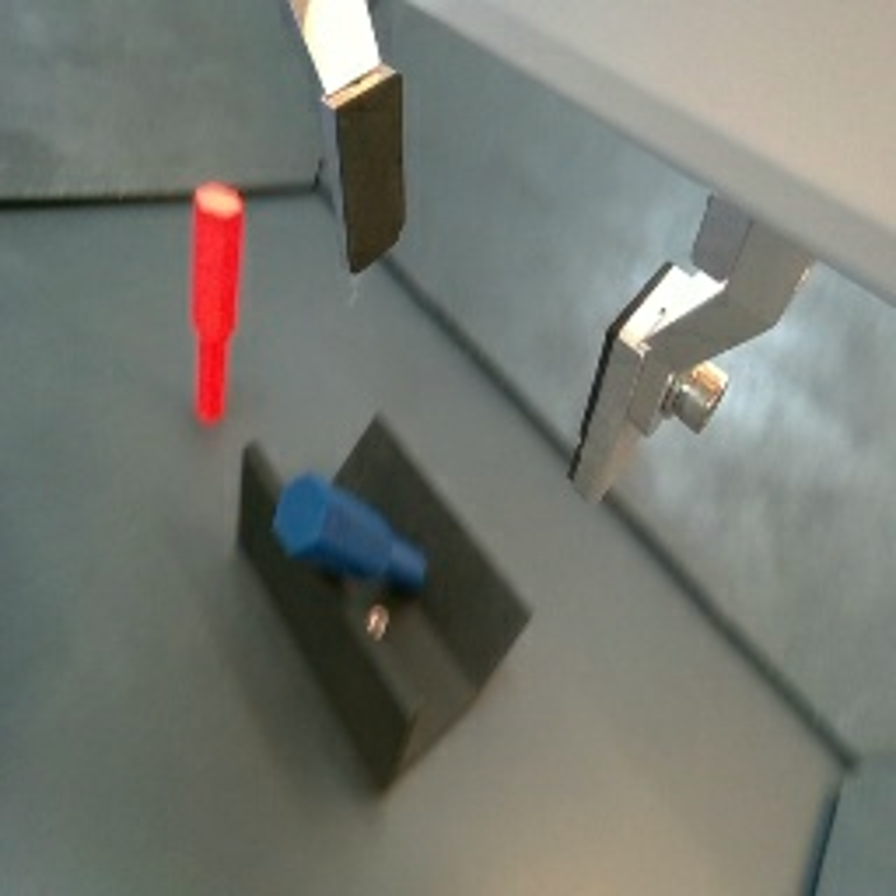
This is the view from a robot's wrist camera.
- the thin red peg seen at column 215, row 299 aperture needed: 1 inch
- farther one between the slim blue peg seen at column 355, row 537 and the thin red peg seen at column 215, row 299: the thin red peg
- the fixture depth from viewpoint: 11 inches
